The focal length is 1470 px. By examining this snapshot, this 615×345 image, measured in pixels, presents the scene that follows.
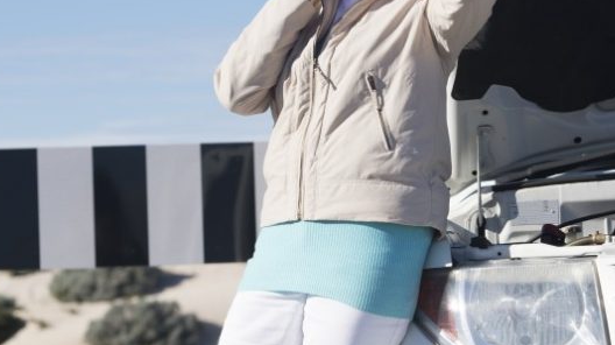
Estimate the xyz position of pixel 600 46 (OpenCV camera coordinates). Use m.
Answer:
(0.97, -0.42, 4.85)

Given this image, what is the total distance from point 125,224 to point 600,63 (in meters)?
2.19

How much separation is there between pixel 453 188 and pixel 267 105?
1211 mm

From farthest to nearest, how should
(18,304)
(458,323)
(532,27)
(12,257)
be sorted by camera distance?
(18,304) → (12,257) → (532,27) → (458,323)

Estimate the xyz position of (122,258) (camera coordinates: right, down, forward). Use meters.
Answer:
(-0.76, 0.35, 6.07)

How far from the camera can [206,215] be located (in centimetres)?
609

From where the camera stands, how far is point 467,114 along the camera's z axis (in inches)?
183

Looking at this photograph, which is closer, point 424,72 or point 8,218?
point 424,72

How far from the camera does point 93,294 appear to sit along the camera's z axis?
17587 mm

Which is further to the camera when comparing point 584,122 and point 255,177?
point 255,177

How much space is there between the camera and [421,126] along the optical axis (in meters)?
3.39

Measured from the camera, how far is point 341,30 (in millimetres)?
3536

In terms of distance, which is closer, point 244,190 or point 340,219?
point 340,219

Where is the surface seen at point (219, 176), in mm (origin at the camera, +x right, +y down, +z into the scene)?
(-366, 17, 6097)

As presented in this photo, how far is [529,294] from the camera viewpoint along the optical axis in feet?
10.8

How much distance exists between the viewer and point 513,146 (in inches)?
186

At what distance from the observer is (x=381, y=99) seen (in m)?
3.39

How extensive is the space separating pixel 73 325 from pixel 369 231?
1363 centimetres

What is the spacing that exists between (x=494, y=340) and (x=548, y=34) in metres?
1.77

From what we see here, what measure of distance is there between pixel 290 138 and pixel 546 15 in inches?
62.6

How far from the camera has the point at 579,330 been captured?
128 inches

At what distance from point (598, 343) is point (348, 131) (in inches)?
28.9

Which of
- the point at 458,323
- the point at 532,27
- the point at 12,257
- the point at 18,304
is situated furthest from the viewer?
the point at 18,304
